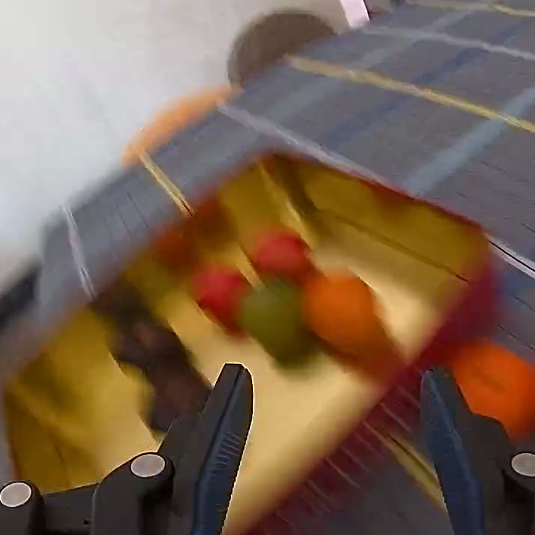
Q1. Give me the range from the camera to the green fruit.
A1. approximately 22.3 cm

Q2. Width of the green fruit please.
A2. approximately 2.9 cm

